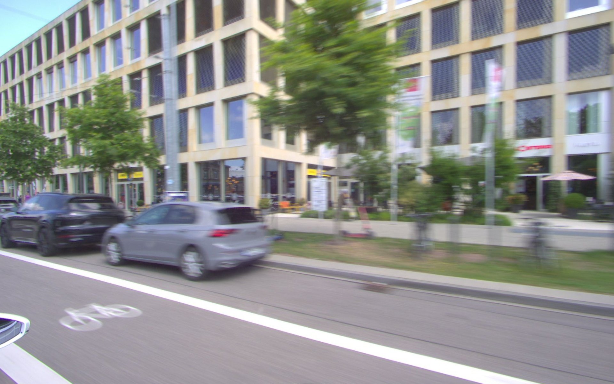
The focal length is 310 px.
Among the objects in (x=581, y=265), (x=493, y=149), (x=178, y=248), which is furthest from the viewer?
(x=493, y=149)

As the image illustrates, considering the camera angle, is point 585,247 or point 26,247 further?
point 26,247

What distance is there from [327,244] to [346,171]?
10152 mm

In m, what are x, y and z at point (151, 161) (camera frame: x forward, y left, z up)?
(17.46, 8.67, 1.96)

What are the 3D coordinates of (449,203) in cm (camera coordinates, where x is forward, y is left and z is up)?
(1686, -762, -30)

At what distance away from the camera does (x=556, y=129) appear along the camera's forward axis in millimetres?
19971

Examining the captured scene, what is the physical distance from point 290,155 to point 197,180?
22.3ft

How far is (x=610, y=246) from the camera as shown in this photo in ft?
26.7

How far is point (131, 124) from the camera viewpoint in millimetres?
15881

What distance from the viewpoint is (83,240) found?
854 cm

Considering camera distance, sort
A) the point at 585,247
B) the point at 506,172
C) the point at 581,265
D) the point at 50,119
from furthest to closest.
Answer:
the point at 50,119
the point at 506,172
the point at 585,247
the point at 581,265

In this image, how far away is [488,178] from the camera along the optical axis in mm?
12636

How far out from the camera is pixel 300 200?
23.1m

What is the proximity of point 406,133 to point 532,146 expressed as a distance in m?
12.9

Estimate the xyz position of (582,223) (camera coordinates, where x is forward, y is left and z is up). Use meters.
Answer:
(13.73, -12.04, -1.10)

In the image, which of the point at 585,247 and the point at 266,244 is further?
the point at 585,247

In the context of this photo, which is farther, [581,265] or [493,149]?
[493,149]

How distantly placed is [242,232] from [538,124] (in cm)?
2786

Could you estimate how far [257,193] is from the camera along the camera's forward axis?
1931cm

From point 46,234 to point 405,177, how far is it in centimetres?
1417

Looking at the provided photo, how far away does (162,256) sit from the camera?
624 cm

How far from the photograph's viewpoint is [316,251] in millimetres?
8533

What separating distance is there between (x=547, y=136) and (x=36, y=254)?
26396mm
